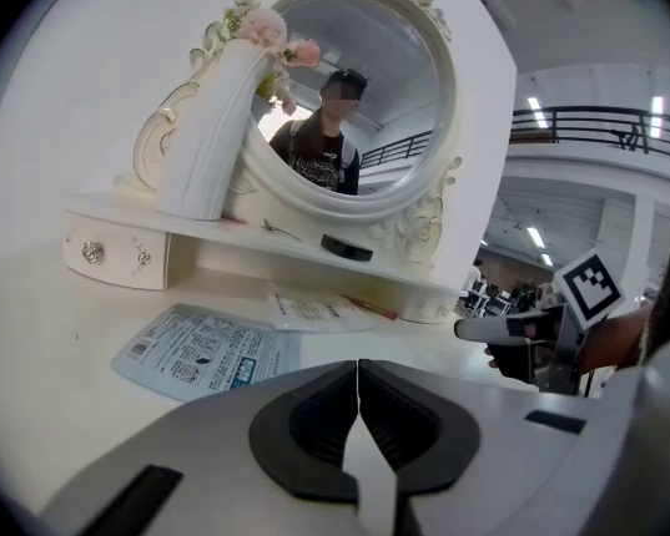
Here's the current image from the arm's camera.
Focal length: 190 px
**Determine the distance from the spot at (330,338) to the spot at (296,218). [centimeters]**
21.0 cm

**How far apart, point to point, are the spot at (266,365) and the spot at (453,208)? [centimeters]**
54.2 cm

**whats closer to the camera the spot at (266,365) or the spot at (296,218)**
the spot at (266,365)

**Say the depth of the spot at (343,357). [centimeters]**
19.7 cm

